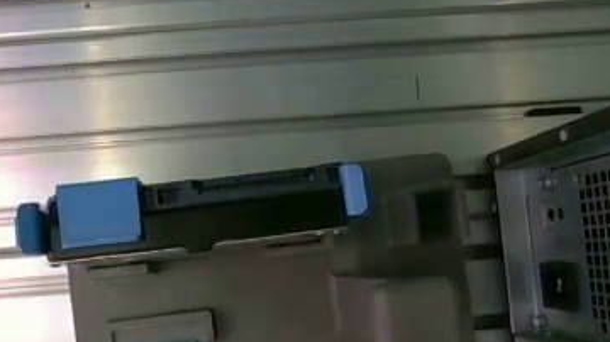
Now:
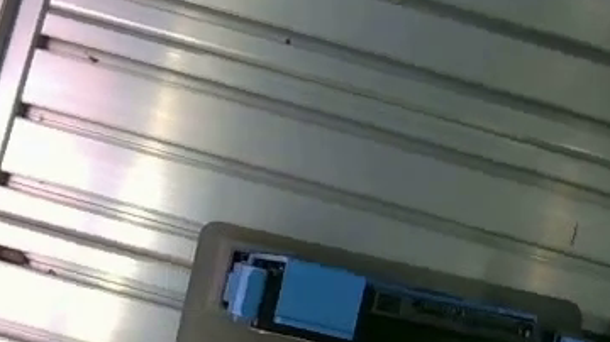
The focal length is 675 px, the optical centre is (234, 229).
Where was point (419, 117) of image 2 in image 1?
[234, 32]
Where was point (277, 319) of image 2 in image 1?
[64, 245]
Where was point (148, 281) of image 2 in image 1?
[37, 275]
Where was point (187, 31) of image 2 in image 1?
out of view
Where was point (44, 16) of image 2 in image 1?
out of view
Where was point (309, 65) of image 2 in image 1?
[114, 19]
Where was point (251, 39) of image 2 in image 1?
[52, 16]
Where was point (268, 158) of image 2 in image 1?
[105, 120]
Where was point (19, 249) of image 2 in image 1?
out of view
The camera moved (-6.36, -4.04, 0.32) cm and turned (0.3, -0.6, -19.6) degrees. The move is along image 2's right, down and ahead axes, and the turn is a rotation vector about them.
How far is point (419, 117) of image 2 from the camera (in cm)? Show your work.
Same point in image 1: (234, 32)
Lens distortion: small
With the camera's turn undone = (234, 32) rotated by (-0.3, 0.6, 19.6) degrees = (306, 48)
Shift in x = 306 - 419 = -113 px
Pixels from centre = 306 - 234 = 72 px
Depth = (focal length × move right - pixels from centre × move ahead) / shift = (675 × (-6.36) - 72 × 0.32) / (-113) = (-4293 - 23.04) / (-113) = -4316.04 / (-113) = 38.2 cm
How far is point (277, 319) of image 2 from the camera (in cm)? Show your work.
Same point in image 1: (64, 245)
Lens distortion: small
With the camera's turn undone = (64, 245) rotated by (-0.3, 0.6, 19.6) degrees = (75, 192)
Shift in x = 75 - 277 = -202 px
Pixels from centre = 75 - 234 = -159 px
Depth = (focal length × move right - pixels from centre × move ahead) / shift = (675 × (-6.36) - (-159) × 0.32) / (-202) = (-4293 - (-50.88)) / (-202) = -4242.12 / (-202) = 21.0 cm
